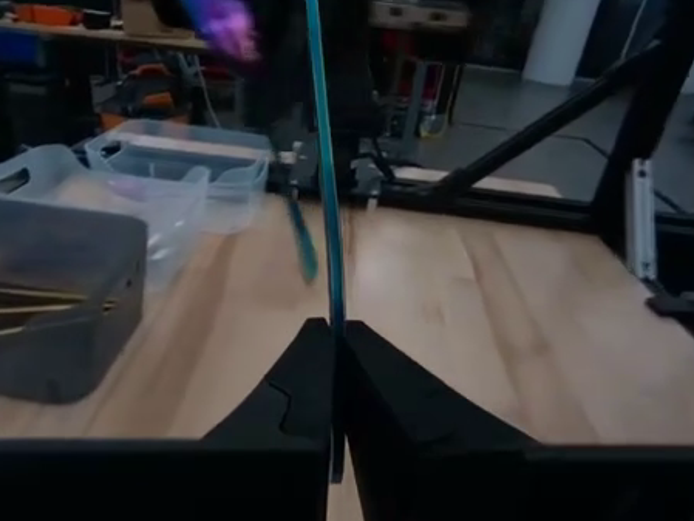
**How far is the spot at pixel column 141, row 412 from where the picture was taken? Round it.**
33 cm or so.

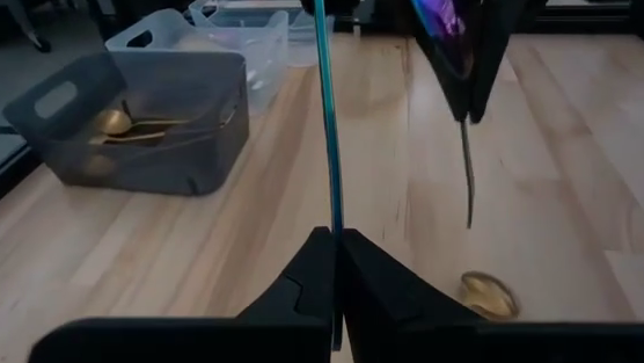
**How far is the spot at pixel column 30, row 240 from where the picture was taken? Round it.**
31 cm or so.

